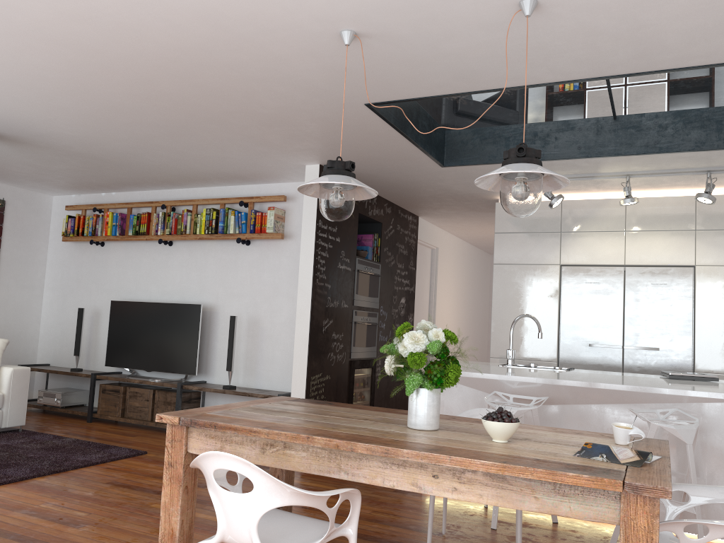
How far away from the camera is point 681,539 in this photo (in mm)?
2027

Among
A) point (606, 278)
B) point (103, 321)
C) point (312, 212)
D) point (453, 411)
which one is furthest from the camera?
point (103, 321)

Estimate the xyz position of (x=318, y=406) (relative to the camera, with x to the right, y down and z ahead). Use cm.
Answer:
(-21, 66, 309)

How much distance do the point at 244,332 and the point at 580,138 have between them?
3.55 metres

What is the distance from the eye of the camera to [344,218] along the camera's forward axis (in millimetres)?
2846

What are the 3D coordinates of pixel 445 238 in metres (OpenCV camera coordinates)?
(1.15, -0.45, 8.58)

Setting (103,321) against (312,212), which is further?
(103,321)

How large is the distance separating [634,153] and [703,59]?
1.62m

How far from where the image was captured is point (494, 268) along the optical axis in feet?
20.3

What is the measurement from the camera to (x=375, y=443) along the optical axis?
2.17 m

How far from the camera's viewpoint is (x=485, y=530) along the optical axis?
3.64 metres

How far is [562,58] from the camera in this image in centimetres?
309

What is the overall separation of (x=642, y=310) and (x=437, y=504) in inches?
108

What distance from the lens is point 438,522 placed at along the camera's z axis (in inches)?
148

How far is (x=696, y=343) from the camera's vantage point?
5.37m

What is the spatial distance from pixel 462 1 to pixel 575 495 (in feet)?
6.40

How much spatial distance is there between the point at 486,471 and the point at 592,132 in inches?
138

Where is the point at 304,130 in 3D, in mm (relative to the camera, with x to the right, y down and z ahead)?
(-411, -1006, 4472)

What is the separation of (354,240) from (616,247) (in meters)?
2.41

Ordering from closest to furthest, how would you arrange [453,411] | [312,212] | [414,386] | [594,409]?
[414,386] < [594,409] < [453,411] < [312,212]

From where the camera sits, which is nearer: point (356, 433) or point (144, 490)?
point (356, 433)

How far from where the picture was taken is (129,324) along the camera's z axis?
21.6 ft

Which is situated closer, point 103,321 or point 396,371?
point 396,371
